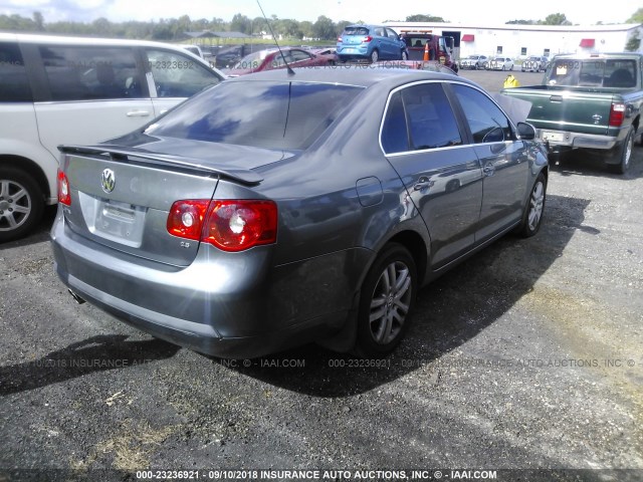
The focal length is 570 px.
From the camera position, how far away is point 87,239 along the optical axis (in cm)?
310

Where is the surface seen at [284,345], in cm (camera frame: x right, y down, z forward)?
(-18, 51, 277)

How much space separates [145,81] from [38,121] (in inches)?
52.8

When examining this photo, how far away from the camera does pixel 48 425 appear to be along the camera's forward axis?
2771mm

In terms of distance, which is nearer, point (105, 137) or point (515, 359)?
point (515, 359)

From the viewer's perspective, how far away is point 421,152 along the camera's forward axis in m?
3.62

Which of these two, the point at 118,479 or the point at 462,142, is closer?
the point at 118,479

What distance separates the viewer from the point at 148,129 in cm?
379

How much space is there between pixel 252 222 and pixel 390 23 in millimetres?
64719

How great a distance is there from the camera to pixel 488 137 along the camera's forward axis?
4.56 metres

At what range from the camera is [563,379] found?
3.32 m

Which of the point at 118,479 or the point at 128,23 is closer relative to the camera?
the point at 118,479

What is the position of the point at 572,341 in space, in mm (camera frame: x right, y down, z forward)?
(1656, 667, 3775)

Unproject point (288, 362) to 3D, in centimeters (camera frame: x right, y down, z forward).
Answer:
(-19, 71, 337)

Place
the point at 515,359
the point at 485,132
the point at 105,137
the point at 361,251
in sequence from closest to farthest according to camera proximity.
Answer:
the point at 361,251 < the point at 515,359 < the point at 485,132 < the point at 105,137

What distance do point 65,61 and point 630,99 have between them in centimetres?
788

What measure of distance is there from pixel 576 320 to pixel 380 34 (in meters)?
21.4

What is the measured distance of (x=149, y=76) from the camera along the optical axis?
6.34 m

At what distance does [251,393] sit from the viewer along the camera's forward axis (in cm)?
310

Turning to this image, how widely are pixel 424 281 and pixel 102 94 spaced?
13.3 ft

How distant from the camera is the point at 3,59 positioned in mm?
5223

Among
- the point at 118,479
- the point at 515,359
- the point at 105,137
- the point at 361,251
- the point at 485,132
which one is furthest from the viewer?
the point at 105,137

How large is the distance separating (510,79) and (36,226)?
1181cm
